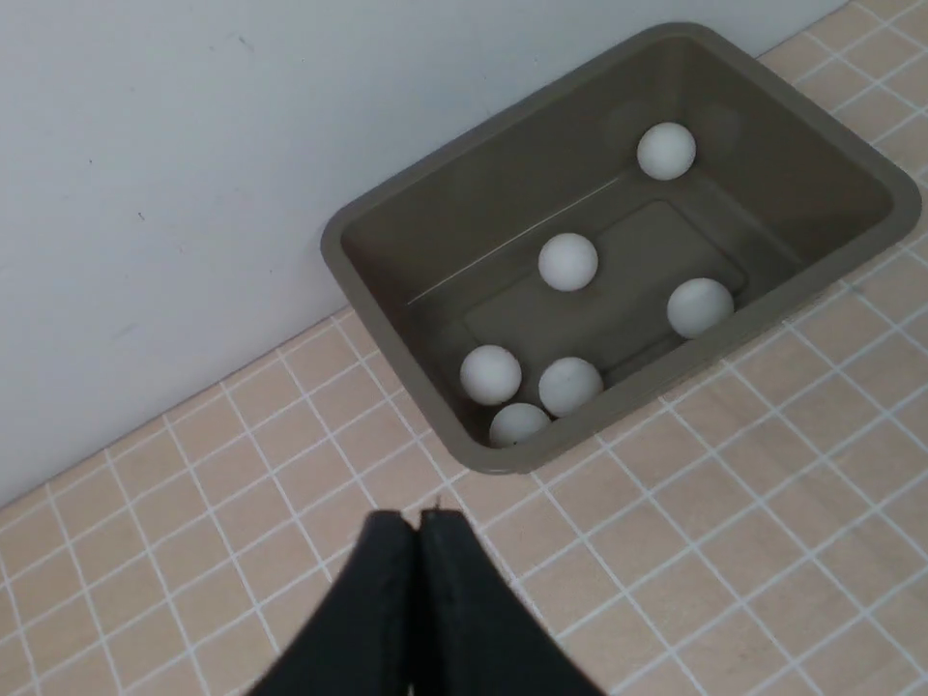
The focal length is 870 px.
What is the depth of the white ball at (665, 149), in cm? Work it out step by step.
Actual span ≈ 3.9 cm
Endpoints: (647, 131), (686, 170)
Span in pixels = √((686 - 647)² + (170 - 131)²) = 55 px
Depth = focal length · actual span / span in pixels = 870 · 3.9 / 55 = 61.7 cm
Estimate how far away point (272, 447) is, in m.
0.61
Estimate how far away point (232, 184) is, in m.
0.53
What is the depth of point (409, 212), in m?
0.59
